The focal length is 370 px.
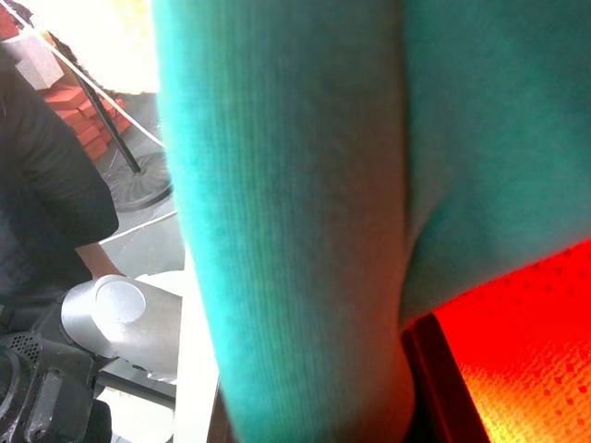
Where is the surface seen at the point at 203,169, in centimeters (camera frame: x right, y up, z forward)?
(-1.2, 0.7, 4.9)

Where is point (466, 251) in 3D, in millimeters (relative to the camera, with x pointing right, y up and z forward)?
(30, -5, 62)

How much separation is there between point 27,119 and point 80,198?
18.2cm

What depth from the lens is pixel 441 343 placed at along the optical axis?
67 millimetres

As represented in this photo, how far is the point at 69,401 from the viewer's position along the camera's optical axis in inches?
11.06

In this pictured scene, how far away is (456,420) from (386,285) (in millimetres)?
25

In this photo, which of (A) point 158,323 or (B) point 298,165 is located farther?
(A) point 158,323

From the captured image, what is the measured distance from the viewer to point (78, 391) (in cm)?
29.5

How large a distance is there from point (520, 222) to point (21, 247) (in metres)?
0.746

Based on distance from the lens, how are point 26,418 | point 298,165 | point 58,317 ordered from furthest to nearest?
point 58,317, point 26,418, point 298,165

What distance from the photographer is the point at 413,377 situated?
2.50 inches

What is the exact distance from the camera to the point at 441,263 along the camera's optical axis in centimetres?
6.2

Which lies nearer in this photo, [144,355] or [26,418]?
[26,418]

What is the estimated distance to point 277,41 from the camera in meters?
0.045

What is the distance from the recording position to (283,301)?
5.1cm

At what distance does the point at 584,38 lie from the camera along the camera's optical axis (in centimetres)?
5.2

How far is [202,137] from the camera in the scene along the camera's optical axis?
4.8cm

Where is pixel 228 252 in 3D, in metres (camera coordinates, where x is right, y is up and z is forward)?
(-0.009, -0.004, 0.051)

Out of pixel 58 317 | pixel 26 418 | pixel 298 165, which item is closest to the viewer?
pixel 298 165

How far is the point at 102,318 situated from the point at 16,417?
10.5 centimetres

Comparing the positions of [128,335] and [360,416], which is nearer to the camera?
[360,416]

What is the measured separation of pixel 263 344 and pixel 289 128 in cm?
3.1
